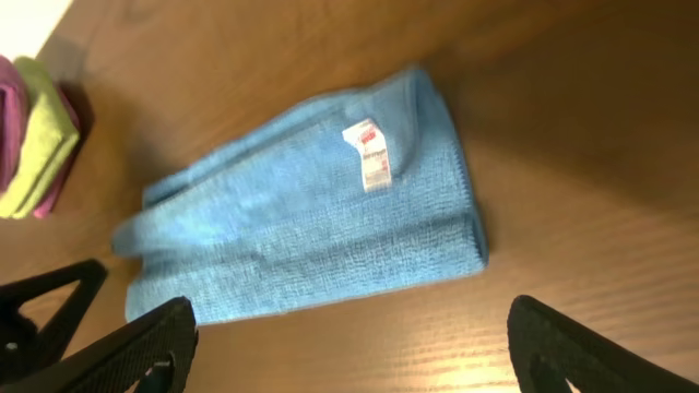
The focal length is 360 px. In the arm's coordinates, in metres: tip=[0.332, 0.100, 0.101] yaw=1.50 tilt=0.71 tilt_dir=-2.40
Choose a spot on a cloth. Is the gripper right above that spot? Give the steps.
Cloth: pixel (306, 228)
Going straight down, the gripper lands at: (442, 274)
Gap right in the image ≈ -0.088 m
Gap up in the image ≈ 0.018 m
Image right, in the arm's axes = (cos(yaw), sin(yaw)) = (cos(1.50), sin(1.50)) = (0.071, 0.997)
Image up, in the arm's axes = (-sin(yaw), cos(yaw)) = (-0.997, 0.071)
Move = gap right × image right + gap up × image up = -0.088 × (0.071, 0.997) + 0.018 × (-0.997, 0.071) = (-0.024, -0.086) m
Target = tip + move = (0.332, 0.100) + (-0.024, -0.086) = (0.308, 0.014) m
Length of the move = √((-0.024)² + (-0.086)²) = 0.089 m
Lined up (within 0.02 m)? 0.089 ≥ 0.02, so no
